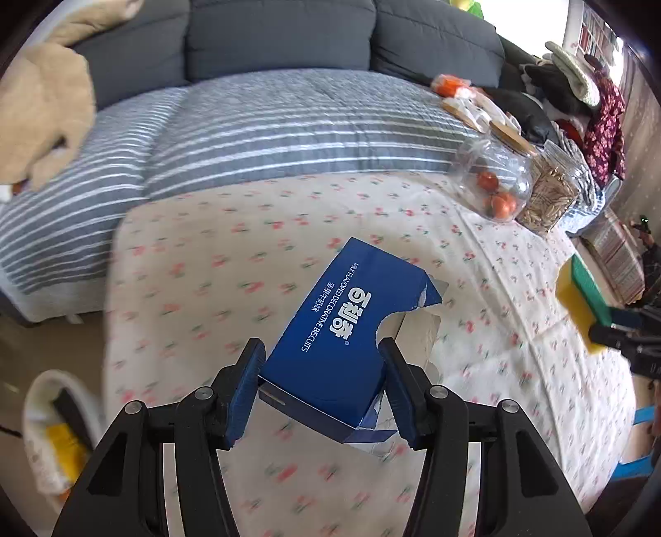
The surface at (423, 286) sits 5 inches from the camera.
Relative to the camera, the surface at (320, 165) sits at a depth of 12 inches.
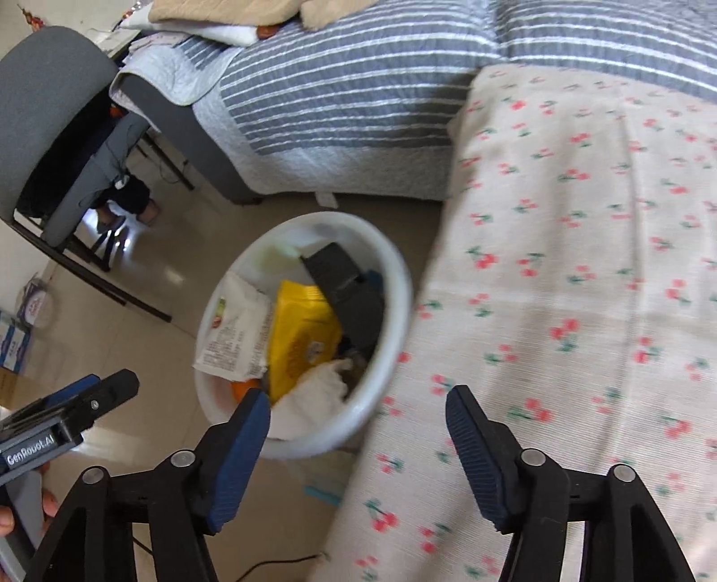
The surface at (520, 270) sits 6 inches from the camera.
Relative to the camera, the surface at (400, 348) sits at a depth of 7 inches.
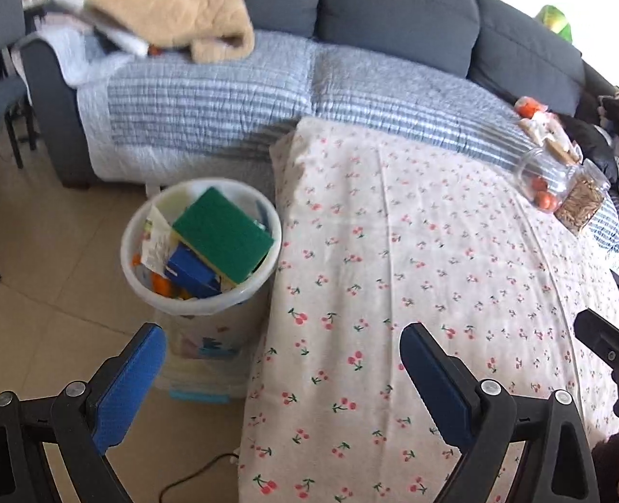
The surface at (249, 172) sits 24 inches from the camera.
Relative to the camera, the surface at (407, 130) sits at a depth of 21 inches.
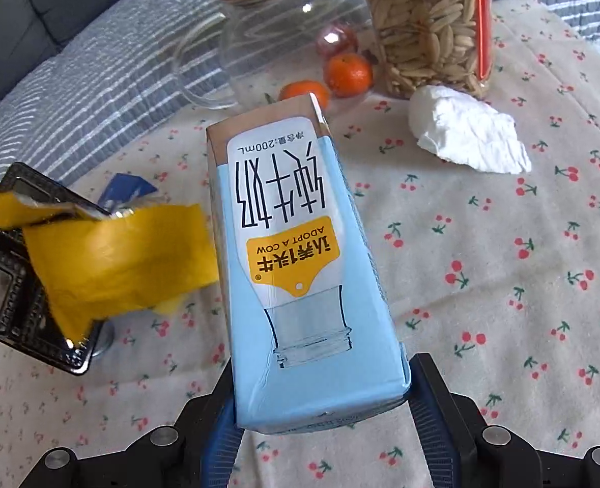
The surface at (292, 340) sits 4 inches from the camera.
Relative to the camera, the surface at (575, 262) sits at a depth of 7 inches.
